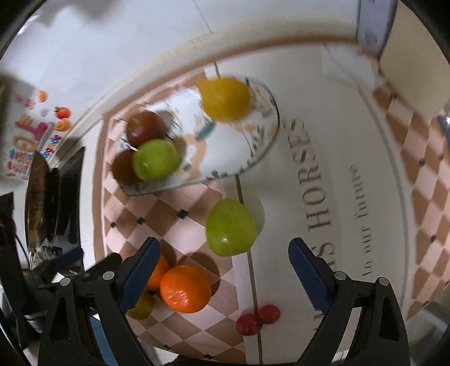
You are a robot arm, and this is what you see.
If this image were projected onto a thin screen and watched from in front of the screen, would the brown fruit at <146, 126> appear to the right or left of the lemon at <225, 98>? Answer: Left.
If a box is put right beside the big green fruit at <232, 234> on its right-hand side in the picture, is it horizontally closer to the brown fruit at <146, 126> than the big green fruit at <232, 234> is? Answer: No.
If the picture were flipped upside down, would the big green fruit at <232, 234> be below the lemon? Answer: No.
